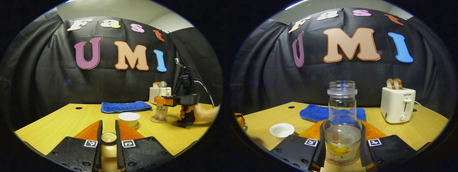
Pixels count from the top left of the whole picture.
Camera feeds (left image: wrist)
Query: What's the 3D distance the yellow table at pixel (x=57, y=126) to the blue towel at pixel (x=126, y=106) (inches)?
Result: 15.5
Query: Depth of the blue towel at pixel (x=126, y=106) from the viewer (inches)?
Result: 17.7
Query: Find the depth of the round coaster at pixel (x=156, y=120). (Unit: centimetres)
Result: 28.3
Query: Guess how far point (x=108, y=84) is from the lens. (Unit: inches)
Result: 25.4
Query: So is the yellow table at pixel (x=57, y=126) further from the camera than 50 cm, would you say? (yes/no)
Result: No.
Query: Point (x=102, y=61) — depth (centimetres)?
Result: 62.1
